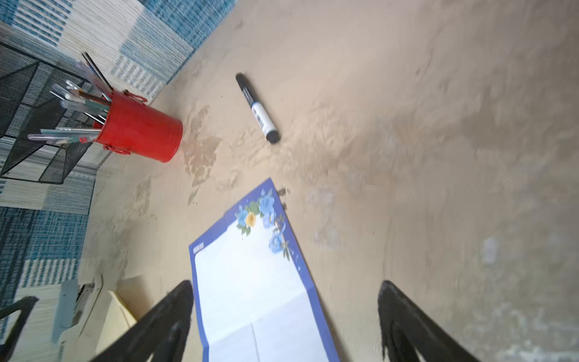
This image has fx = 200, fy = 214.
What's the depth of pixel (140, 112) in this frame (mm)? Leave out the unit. 364
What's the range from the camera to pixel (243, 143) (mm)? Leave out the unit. 306
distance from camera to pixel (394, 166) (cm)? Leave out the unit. 18.1
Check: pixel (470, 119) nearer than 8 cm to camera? Nope.
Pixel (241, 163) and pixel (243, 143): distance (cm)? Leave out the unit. 3.0
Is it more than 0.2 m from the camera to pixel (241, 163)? Yep.
